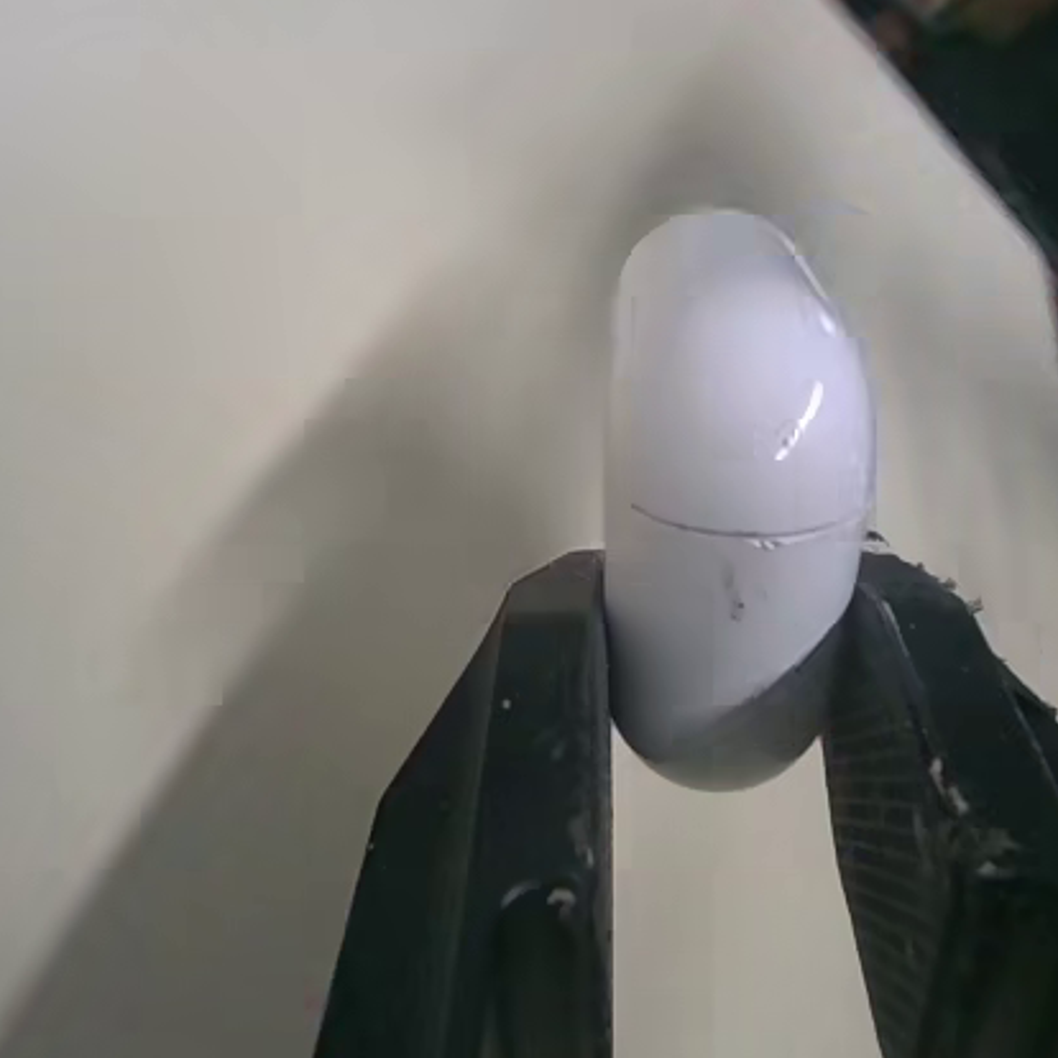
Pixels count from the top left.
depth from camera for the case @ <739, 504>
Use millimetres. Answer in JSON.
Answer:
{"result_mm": 69}
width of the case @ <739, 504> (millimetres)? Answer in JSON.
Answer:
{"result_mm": 19}
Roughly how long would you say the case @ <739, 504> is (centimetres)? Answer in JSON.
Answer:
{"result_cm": 4.6}
